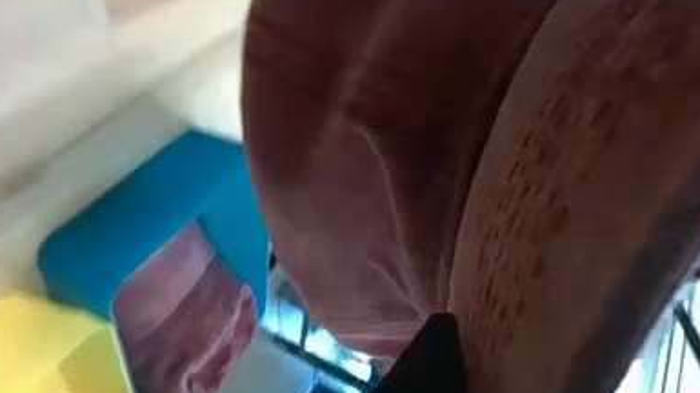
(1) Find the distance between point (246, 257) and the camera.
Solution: 23.5 inches
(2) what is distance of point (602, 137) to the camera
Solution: 2.9 inches
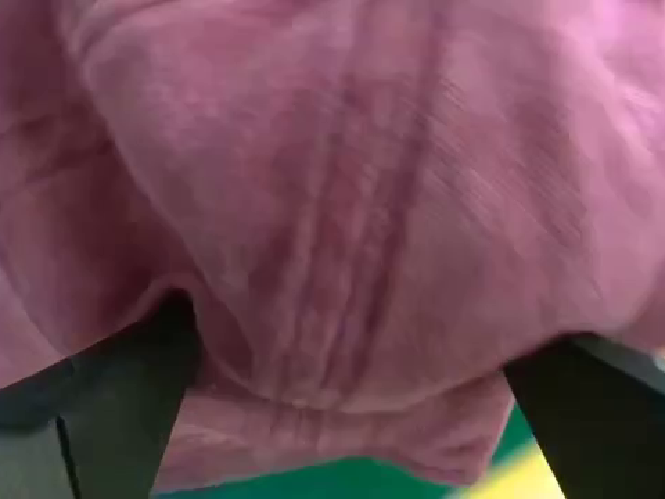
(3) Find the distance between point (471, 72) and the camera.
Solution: 3.2 inches
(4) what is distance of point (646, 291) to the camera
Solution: 3.6 inches
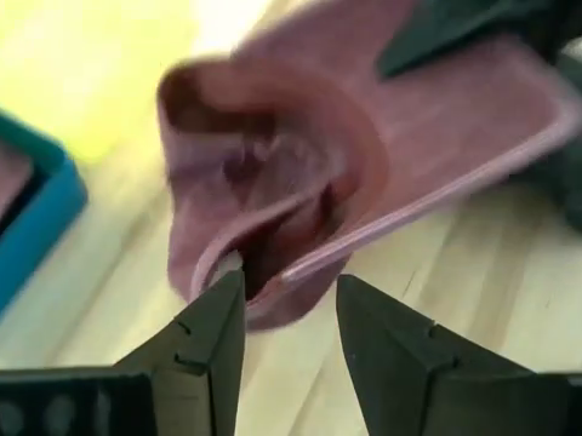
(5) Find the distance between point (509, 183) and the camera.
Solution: 15.0 inches
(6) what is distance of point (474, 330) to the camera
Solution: 13.0 inches
